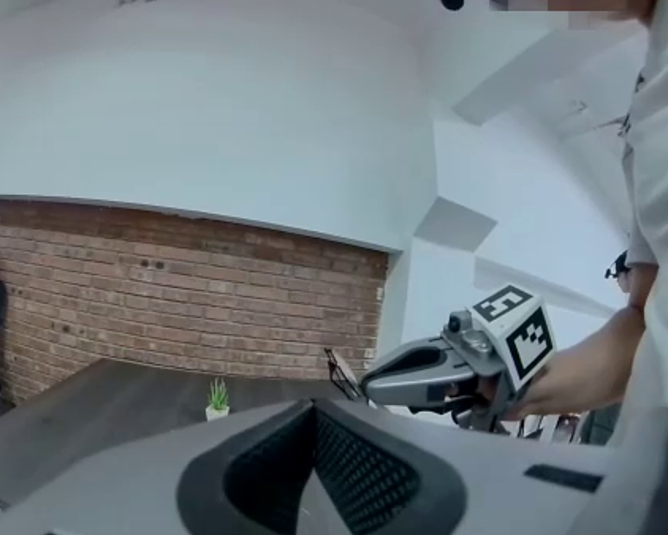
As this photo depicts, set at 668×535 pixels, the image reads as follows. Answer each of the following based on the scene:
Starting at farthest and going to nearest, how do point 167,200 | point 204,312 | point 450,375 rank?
point 204,312 → point 167,200 → point 450,375

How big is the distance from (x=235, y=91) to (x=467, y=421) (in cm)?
133.9

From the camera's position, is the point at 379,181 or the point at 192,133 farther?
the point at 379,181

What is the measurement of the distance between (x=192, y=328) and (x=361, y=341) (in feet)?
2.668

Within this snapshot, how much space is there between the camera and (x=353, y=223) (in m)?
1.049

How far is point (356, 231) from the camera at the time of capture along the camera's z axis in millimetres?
1052

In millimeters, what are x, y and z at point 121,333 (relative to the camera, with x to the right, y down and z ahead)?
(-943, 288, 804)

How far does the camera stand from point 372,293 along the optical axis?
1221 mm

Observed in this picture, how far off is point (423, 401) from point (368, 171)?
1.062m

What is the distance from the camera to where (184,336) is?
2.963ft

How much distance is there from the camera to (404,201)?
3.765 ft

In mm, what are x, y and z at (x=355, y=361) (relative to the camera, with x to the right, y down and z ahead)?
(114, 478, 1164)

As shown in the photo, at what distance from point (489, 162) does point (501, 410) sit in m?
1.321

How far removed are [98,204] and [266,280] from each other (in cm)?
84.6

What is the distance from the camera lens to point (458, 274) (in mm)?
1157

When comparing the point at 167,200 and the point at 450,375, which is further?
the point at 167,200

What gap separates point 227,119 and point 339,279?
0.899 m

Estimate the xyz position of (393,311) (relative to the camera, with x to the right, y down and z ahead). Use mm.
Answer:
(287, 208, 1130)

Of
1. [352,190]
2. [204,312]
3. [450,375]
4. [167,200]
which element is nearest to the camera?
[450,375]

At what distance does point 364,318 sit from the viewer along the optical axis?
1.197 meters

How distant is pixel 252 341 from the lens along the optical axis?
100.3 centimetres

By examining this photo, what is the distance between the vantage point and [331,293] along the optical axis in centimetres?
114.4
